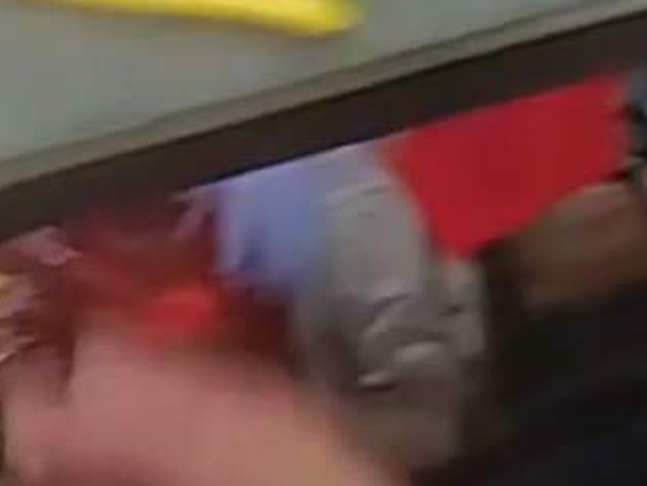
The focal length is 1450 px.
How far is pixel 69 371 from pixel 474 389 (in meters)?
0.31

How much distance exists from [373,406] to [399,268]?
0.374ft

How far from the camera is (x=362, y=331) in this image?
1.13 m

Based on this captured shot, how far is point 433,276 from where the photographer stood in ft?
3.88

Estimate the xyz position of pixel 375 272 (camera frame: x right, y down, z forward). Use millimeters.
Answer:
(41, 23, 1151)

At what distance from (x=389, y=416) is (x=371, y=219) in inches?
6.08

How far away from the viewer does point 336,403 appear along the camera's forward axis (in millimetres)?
1133

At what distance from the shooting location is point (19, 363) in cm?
103.7

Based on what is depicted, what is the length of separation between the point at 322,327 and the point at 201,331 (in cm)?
15.7

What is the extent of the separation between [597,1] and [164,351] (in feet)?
2.19

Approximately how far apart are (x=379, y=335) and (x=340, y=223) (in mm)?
95

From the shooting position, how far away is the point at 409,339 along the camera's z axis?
1.10m

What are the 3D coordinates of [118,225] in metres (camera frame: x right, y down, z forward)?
(-0.146, -0.012, 1.032)

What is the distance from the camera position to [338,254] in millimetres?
1142

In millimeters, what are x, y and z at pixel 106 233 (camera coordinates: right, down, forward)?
(-155, -6, 1034)

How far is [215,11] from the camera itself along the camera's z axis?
0.38 meters

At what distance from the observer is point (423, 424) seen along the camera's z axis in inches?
43.89

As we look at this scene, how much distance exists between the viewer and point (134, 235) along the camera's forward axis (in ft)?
3.38
